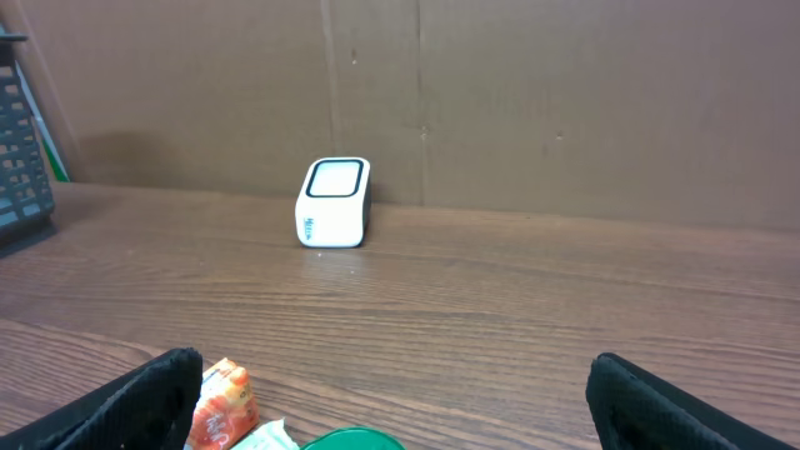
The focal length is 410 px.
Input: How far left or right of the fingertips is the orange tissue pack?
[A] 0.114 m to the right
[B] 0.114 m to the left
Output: [B]
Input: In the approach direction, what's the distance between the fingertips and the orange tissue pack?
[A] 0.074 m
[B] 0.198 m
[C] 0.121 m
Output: [C]
